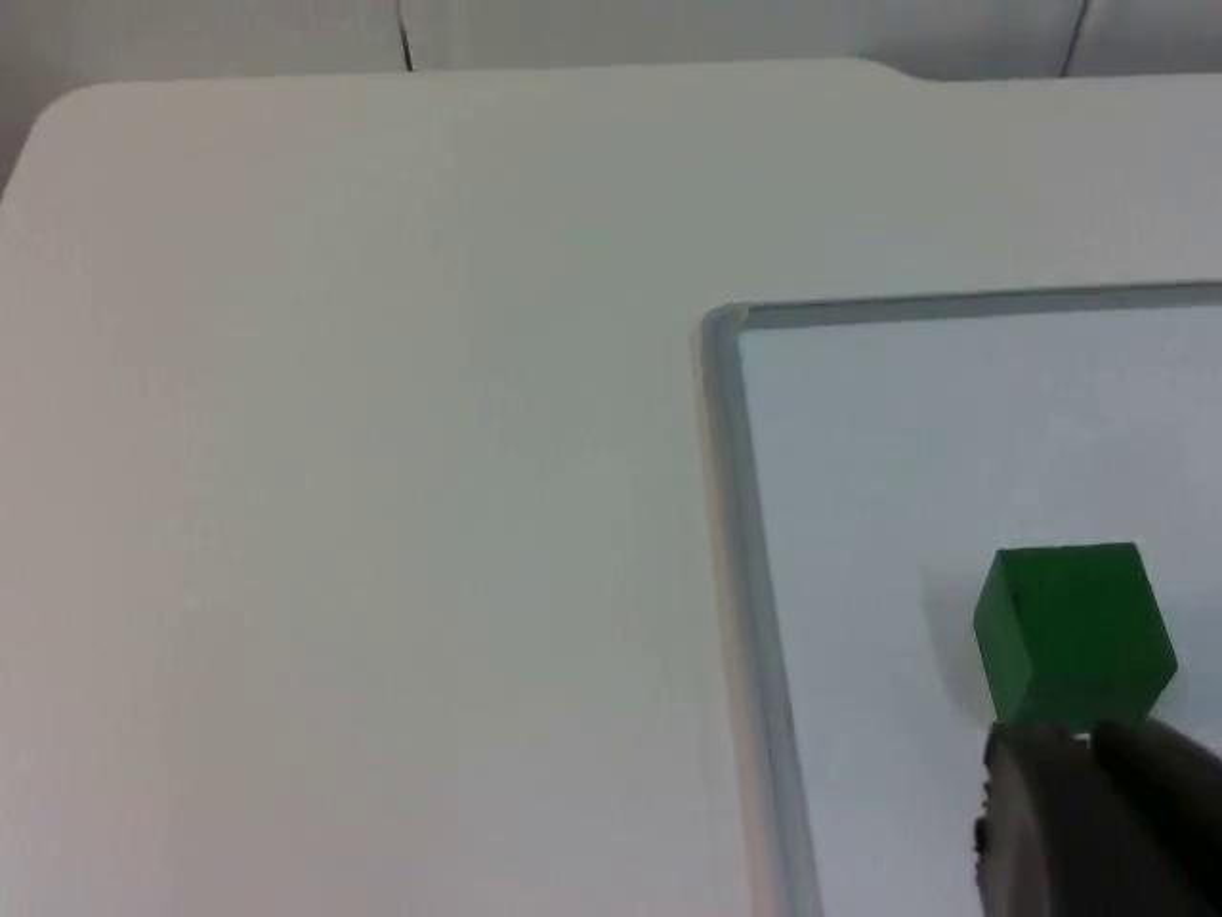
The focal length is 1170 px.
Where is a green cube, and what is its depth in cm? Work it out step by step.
Position in the image: (1072, 631)
Edge pixels: (982, 651), (1161, 617)
Apparent span = √((1161 - 982)² + (651 - 617)²) = 182 px
Physical span ≈ 6.1 cm
Distance from the camera = focal length × physical span / apparent span = 1170 × 6.1 / 182 = 39.2 cm
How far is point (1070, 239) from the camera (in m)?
0.59
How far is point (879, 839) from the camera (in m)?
0.40
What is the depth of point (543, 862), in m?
0.40
